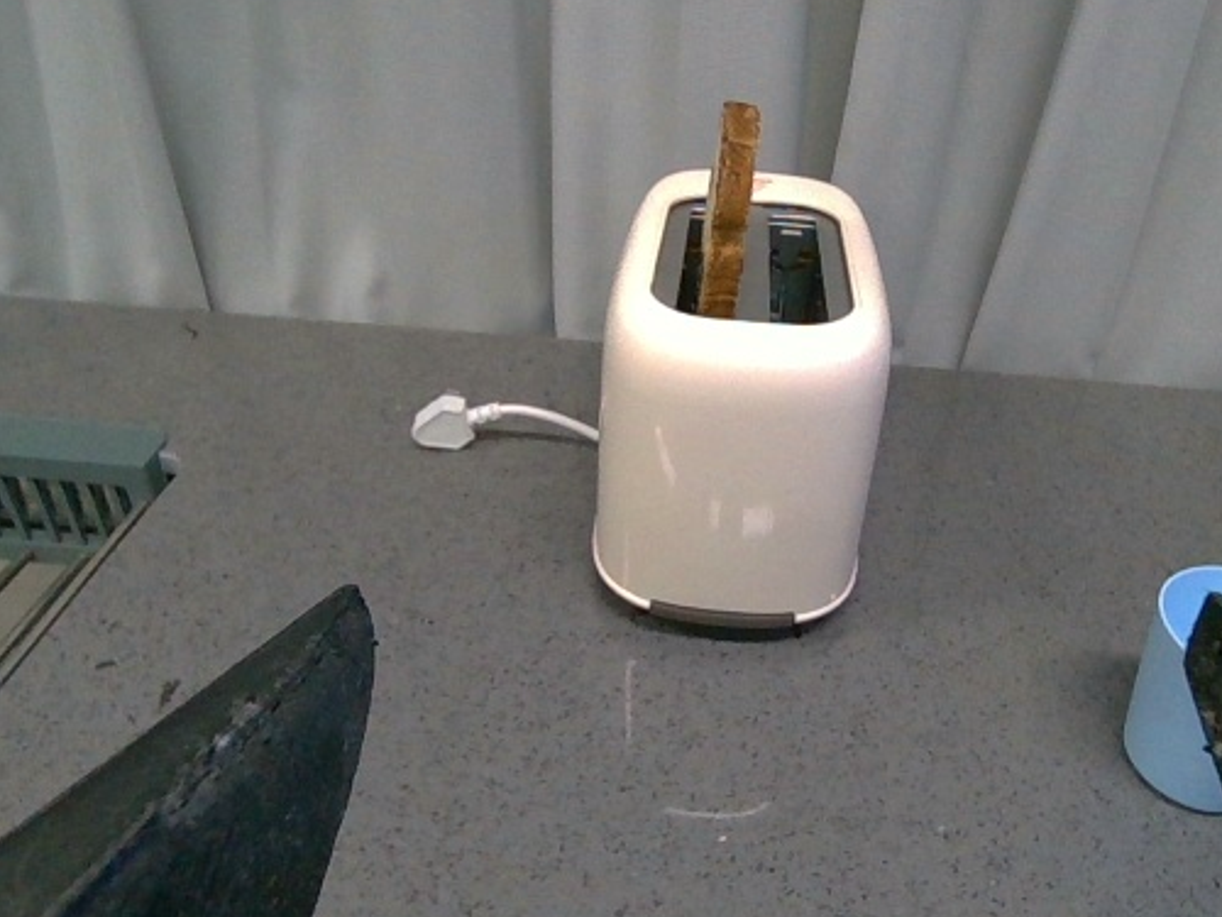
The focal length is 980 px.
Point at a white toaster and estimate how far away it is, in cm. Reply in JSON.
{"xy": [736, 424], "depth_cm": 41.3}
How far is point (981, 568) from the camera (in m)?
0.543
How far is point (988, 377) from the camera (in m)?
0.729
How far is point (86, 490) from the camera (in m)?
0.591
